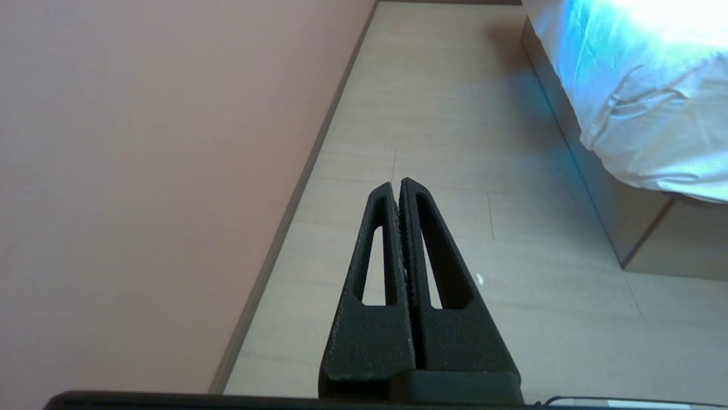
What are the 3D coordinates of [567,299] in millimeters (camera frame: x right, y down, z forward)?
(472, 202, 858)

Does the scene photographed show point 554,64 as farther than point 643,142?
Yes

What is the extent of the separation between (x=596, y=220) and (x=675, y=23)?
0.571 meters

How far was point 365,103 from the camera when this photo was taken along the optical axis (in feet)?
4.925

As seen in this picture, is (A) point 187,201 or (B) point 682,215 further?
(B) point 682,215

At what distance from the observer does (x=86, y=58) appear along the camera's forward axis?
0.354 meters

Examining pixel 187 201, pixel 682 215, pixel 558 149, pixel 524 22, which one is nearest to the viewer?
pixel 187 201

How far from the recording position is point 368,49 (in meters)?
1.902

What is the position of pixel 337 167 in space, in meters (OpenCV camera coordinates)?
(-0.089, -0.145, 1.207)

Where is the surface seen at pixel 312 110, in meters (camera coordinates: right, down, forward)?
(-0.166, -0.322, 1.172)

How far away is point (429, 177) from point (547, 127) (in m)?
0.549

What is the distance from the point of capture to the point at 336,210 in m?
1.067

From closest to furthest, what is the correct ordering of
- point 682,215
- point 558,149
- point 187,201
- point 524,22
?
point 187,201, point 682,215, point 558,149, point 524,22

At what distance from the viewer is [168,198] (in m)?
0.502

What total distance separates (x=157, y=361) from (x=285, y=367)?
296 mm

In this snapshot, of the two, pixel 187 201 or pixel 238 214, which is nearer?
pixel 187 201

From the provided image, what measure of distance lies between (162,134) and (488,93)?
1402 mm

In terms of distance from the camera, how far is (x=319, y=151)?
4.174ft

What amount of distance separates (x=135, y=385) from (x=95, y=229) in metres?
0.226

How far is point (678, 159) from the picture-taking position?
0.646 meters

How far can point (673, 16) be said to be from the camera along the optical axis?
60.5 cm

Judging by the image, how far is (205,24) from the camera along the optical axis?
55.0cm

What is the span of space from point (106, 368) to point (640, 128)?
34.19 inches
